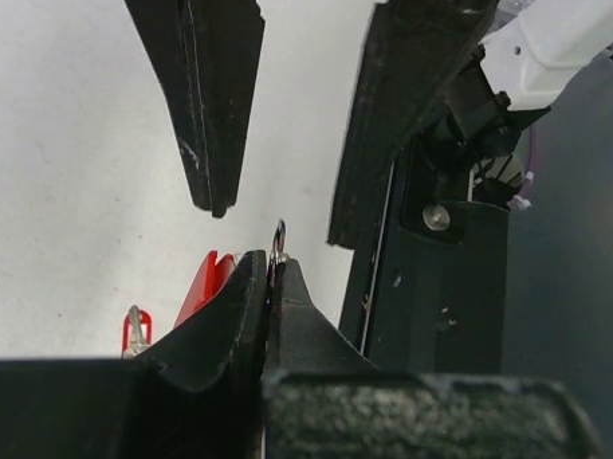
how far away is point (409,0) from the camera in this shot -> ~8.7 cm
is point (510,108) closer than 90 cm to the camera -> yes
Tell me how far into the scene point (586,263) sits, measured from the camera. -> ~58.7 cm
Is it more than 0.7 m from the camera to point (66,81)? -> no
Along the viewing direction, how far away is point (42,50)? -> ~48.7 cm
